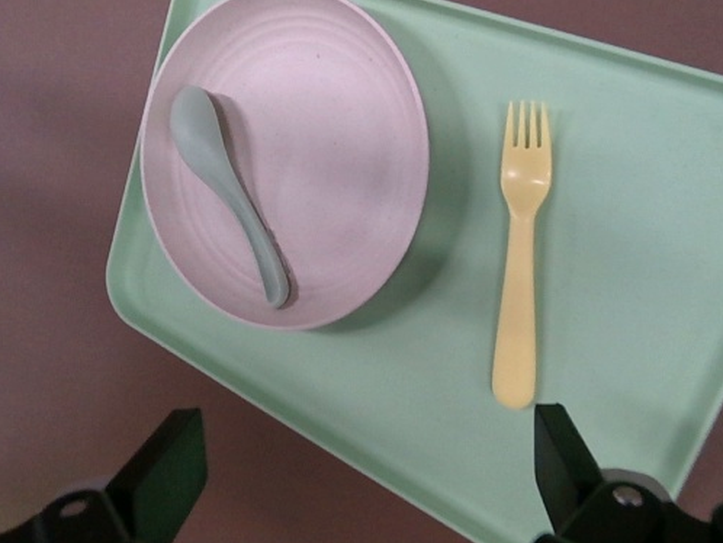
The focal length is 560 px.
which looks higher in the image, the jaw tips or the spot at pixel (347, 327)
the spot at pixel (347, 327)
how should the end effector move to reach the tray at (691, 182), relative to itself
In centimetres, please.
right by 14.5, up by 6.1 and forward by 10.5
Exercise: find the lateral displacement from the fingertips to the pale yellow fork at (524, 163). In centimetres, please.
right by 7.2
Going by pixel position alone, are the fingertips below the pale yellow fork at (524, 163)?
yes
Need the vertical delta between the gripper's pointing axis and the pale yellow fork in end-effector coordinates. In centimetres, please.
up by 6.9
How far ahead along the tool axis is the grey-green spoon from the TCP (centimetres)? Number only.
20.2
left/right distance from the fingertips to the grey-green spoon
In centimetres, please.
left by 12.0
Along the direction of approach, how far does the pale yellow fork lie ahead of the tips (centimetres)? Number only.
13.1
